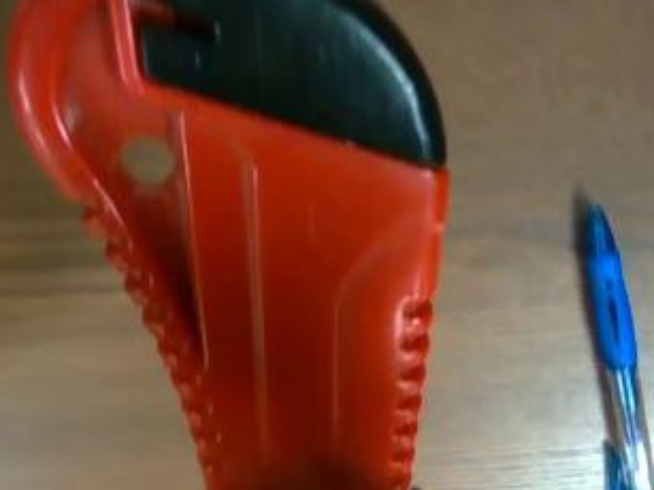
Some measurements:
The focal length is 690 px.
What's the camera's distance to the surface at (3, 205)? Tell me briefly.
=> About 249 mm.
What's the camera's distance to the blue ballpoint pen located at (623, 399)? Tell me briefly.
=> About 250 mm.
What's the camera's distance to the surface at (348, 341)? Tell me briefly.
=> About 68 mm.
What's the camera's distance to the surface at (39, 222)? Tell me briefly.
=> About 249 mm.
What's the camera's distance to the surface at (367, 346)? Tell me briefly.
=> About 68 mm.
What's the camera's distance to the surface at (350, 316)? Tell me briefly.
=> About 67 mm.
